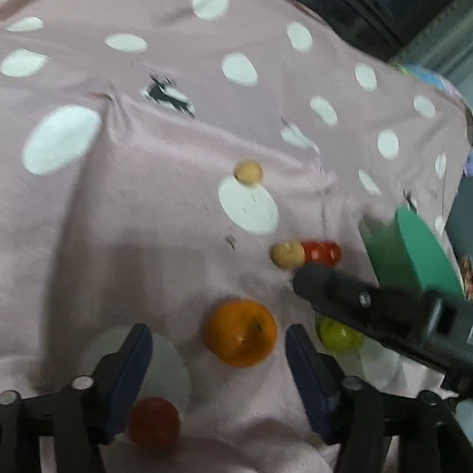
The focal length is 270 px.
**Does the width of the orange seen at (240, 331) exceed 4 inches?**
No.

**To move the orange seen at (240, 331) onto the spot where the green fruit seen at (337, 338) is, which way and how far in camera left/right, up/down and forward/back? Use inches. Use signs: + is left and up and forward.**
-3.1, -0.8, +1.8

**With respect to the small red tomato seen at (153, 424), where is the green fruit seen at (337, 338) in depth from the camera: closer or farther?**
farther

**Which direction, right or left, would a robot push the green fruit seen at (337, 338) to get it to the small red tomato seen at (153, 424)?**
left

**quick one: in the image, would the small red tomato seen at (153, 424) go down or up to get to the green fruit seen at (337, 338)?**
up

